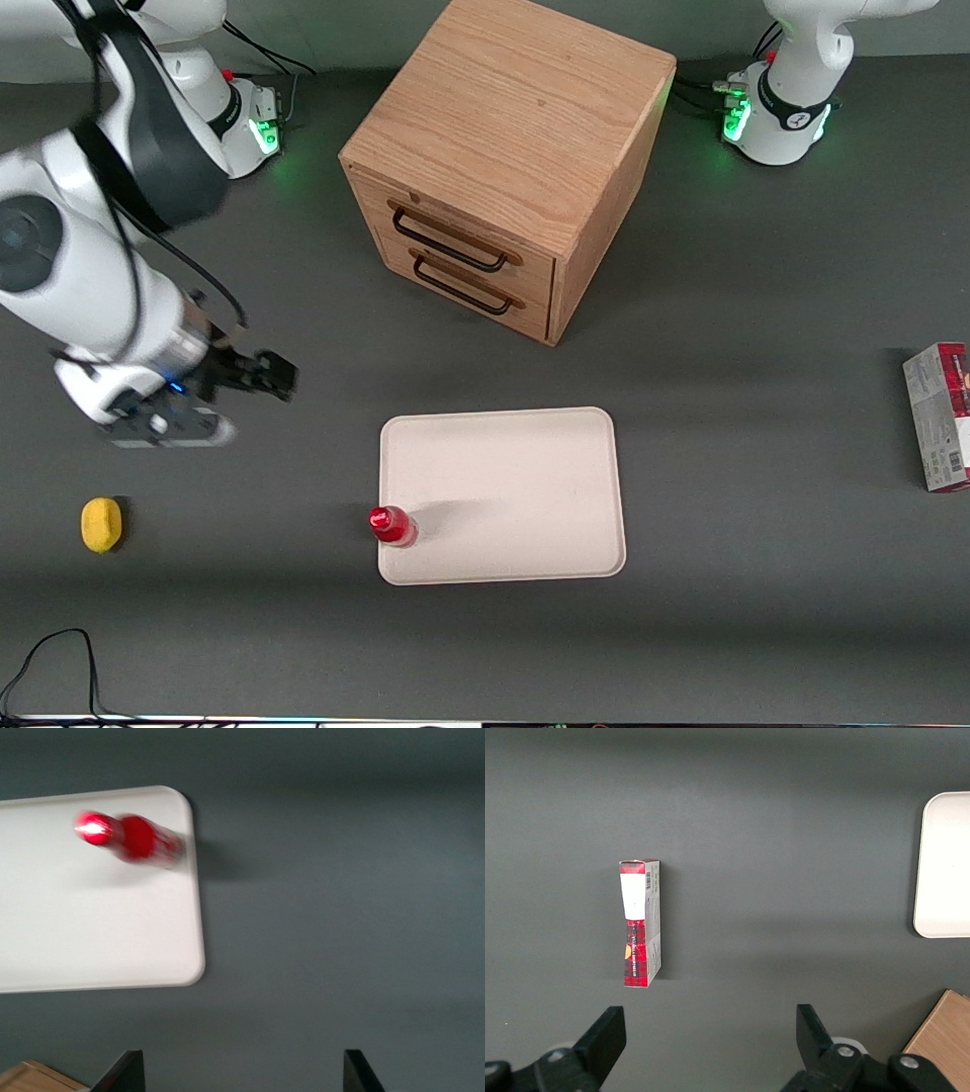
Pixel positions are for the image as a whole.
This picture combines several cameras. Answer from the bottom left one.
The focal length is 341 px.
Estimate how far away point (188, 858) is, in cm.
45.9
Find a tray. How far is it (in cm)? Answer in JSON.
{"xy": [63, 931], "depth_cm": 48.0}
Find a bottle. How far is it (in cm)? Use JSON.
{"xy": [133, 839], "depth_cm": 33.6}
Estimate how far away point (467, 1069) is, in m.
0.48
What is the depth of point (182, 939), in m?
0.47
